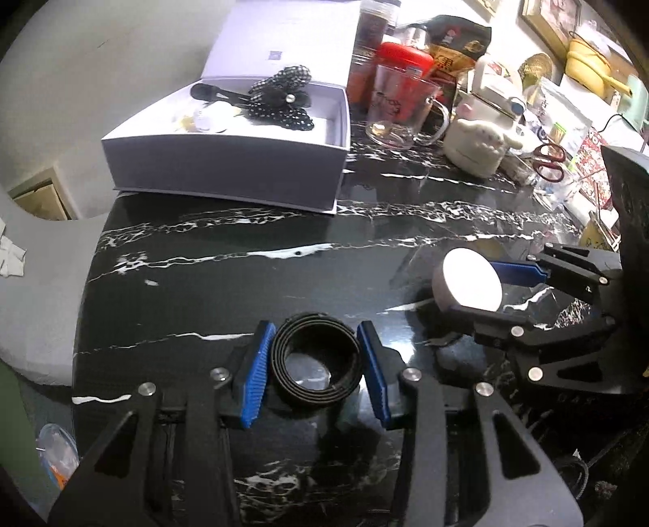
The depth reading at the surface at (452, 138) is 30.0 centimetres.
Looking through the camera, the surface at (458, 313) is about 12.4 centimetres away.
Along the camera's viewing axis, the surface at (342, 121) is 24.2 centimetres out.
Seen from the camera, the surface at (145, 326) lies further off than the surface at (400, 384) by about 4.6 centimetres.
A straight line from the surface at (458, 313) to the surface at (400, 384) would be 7.3 centimetres long.
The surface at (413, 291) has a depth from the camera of 16.6 centimetres.
